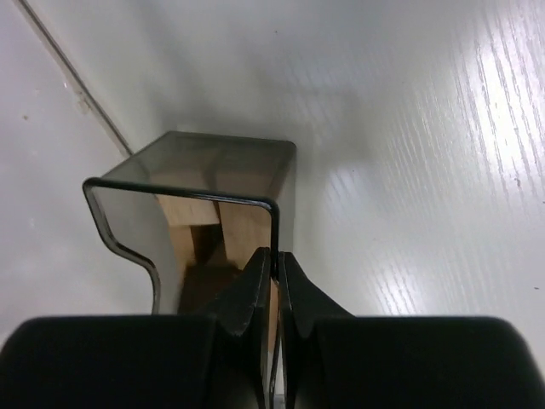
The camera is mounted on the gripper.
**Question:** How much more distant than the blocks at <243, 231> is the point at <77, 97>? I need it in inches. Number only.
**Answer:** 2

**Question:** Give the 3D distance separating the point at <447, 95> and the point at <77, 97>. I need it in inches. Number only.
**Answer:** 8

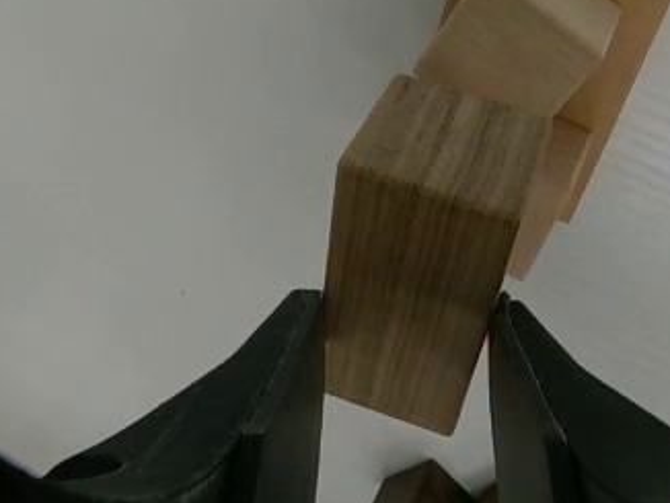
**Question:** How much more distant than the point at <537, 374> is the tan wood block at <414, 239>? I need it in inches. Number only.
**Answer:** 1

**Question:** Give the 3D distance separating the tan wood block at <414, 239> and the tower at <615, 27>. I need it in inches. Number only.
**Answer:** 3

